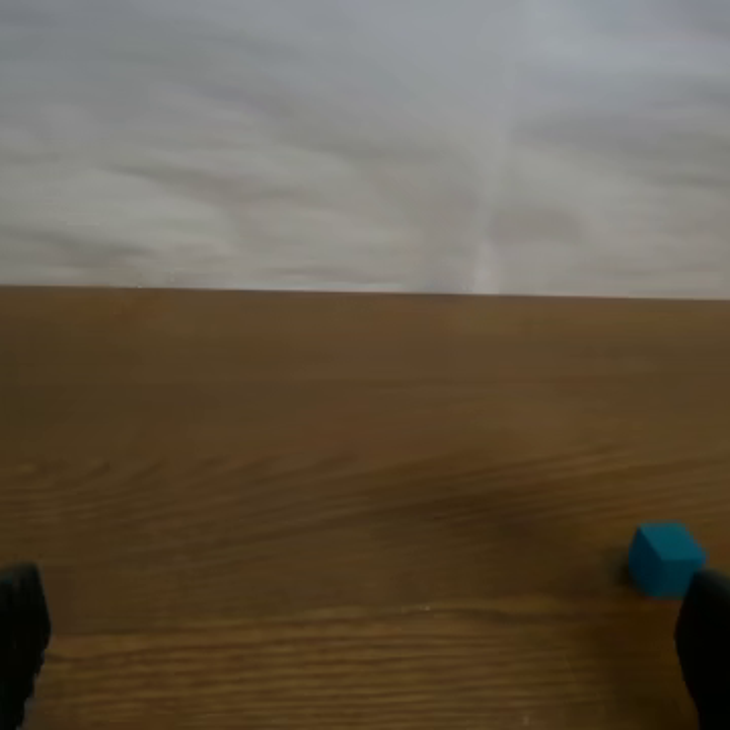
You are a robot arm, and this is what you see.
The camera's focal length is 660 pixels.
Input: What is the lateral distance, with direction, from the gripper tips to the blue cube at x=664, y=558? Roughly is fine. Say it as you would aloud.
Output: Right fourteen centimetres
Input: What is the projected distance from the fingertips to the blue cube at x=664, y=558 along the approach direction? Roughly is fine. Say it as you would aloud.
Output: Nineteen centimetres
